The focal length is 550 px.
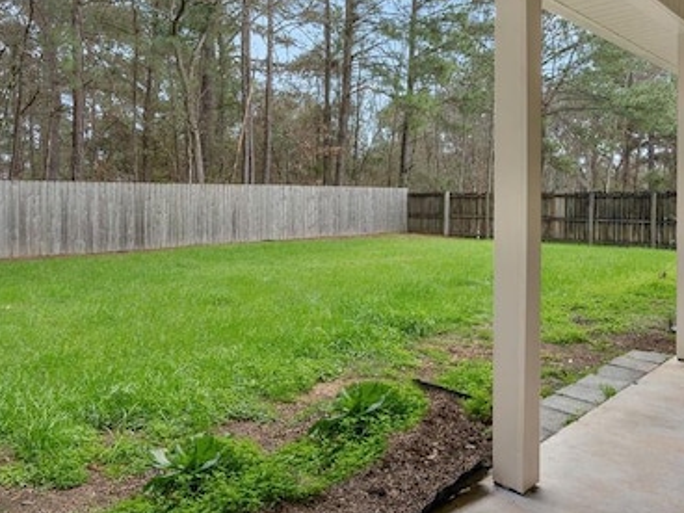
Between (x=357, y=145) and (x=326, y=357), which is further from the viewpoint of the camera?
(x=357, y=145)

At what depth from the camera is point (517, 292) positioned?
223 cm

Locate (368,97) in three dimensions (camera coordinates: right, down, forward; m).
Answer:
(0.88, -5.31, 17.91)

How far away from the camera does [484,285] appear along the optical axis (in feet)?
22.2

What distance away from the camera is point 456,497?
7.40 ft

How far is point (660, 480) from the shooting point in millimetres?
2389

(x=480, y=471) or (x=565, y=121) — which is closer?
(x=480, y=471)

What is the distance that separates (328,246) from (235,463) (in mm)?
8751

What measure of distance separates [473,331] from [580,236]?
9.59 metres

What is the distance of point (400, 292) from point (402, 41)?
10099 mm

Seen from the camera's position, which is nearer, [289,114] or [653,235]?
[653,235]

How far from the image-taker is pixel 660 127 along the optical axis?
45.8ft

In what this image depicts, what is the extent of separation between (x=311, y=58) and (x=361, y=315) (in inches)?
473

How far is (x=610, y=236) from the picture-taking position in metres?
12.7

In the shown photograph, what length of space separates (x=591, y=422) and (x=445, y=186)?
59.4 feet

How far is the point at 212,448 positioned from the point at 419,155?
19.2 m

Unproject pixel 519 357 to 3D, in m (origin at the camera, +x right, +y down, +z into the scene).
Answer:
(0.70, 0.39, 2.26)

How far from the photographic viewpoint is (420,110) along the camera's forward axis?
47.0ft

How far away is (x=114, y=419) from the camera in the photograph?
2787mm

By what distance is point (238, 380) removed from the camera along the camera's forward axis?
3324 mm

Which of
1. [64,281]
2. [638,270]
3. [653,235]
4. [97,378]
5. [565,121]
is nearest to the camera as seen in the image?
[97,378]

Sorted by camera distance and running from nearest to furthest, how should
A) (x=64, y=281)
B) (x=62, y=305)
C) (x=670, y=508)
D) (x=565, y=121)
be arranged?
(x=670, y=508) < (x=62, y=305) < (x=64, y=281) < (x=565, y=121)

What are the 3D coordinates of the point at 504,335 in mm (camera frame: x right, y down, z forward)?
(656, 312, 2297)
